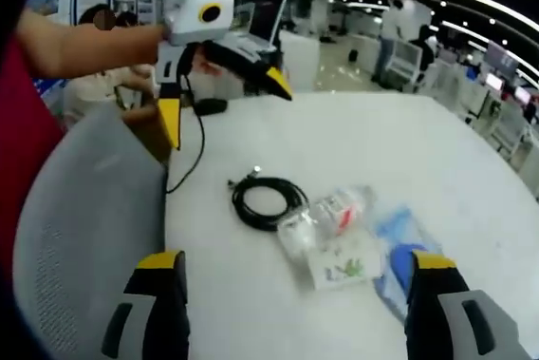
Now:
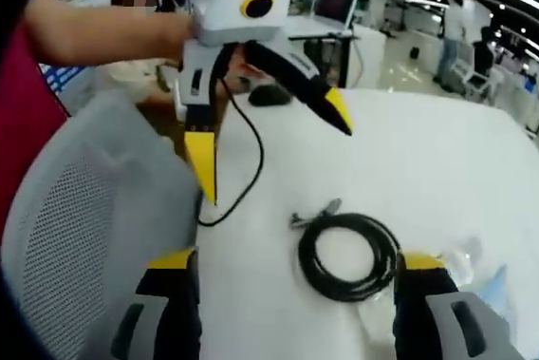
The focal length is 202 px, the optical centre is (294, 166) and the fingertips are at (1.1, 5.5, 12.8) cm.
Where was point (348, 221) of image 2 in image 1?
[266, 182]
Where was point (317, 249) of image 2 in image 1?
[245, 199]
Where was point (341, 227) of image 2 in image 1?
[261, 186]
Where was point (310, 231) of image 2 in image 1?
[239, 189]
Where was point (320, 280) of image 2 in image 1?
[249, 218]
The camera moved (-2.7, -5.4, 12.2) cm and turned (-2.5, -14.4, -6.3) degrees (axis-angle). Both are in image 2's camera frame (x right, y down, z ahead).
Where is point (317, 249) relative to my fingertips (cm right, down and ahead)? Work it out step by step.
Same point in image 1: (245, 199)
Lens distortion: too large to triangulate
Depth by eye ≈ 20.6 cm
Right of the camera ≈ 2.5 cm
Down from the camera ≈ 9.1 cm
From the fingertips = (right, down, depth) - fingertips = (2.5, 9.1, 20.6) - (1.1, 5.5, 12.8) = (1.4, 3.6, 7.8) cm
Would the fingertips close on that exact spot? no
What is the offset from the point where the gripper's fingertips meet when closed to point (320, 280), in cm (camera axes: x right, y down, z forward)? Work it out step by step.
Same point in image 1: (249, 218)
Lens distortion: too large to triangulate
Depth by eye ≈ 17.0 cm
Right of the camera ≈ 2.5 cm
Down from the camera ≈ 11.0 cm
From the fingertips = (right, down, depth) - fingertips = (2.5, 11.0, 17.0) - (1.1, 5.5, 12.8) = (1.4, 5.5, 4.2) cm
Would the fingertips close on that exact spot? no
